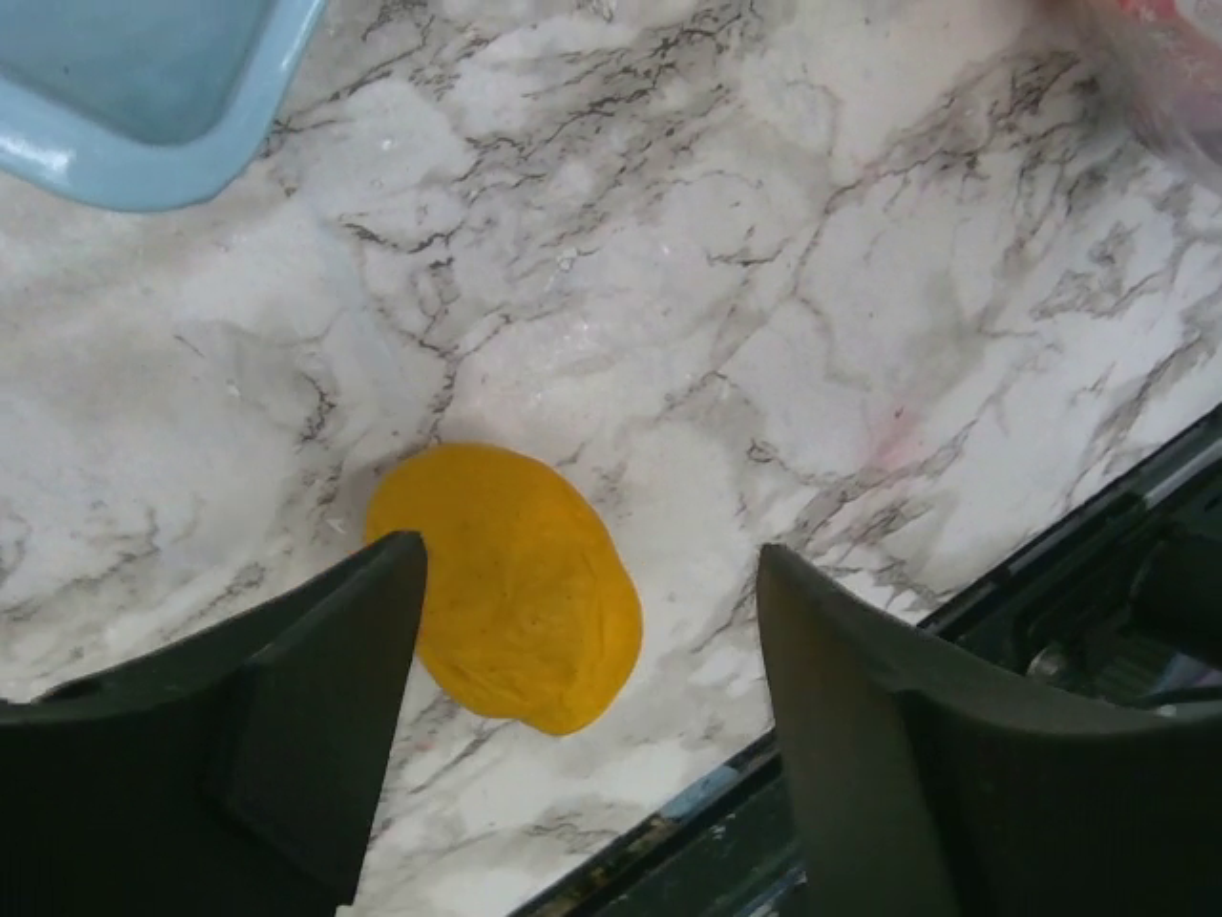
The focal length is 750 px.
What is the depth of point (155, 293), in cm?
17.8
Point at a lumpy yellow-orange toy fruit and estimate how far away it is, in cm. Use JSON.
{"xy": [527, 639], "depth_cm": 19.0}
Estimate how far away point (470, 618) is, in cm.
18.7
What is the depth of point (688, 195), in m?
0.234
